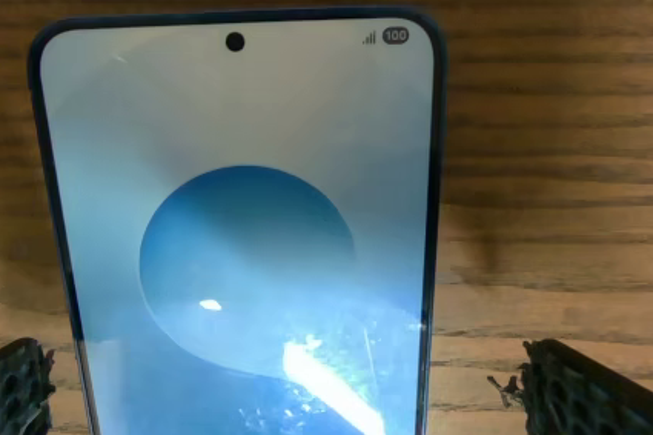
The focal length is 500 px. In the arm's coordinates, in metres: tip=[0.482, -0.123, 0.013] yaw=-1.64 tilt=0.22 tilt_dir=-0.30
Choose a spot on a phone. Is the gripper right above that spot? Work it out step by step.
Phone: at (238, 125)
Going straight down, the gripper lands at: (275, 345)
Error right in the picture ≈ -0.007 m
Error up in the picture ≈ 0.046 m
Picture right, in the arm's axes = (cos(yaw), sin(yaw)) = (cos(-1.64), sin(-1.64)) = (-0.069, -0.998)
Picture up, in the arm's axes = (-sin(yaw), cos(yaw)) = (0.998, -0.069)
Move = error right × picture right + error up × picture up = -0.007 × (-0.069, -0.998) + 0.046 × (0.998, -0.069) = (0.046, 0.004) m
Goal = tip + move = (0.482, -0.123) + (0.046, 0.004) = (0.528, -0.119) m
Distance to move = √(0.046² + 0.004²) = 0.046 m
Lined up (within 0.02 m)? 0.046 ≥ 0.02, so no
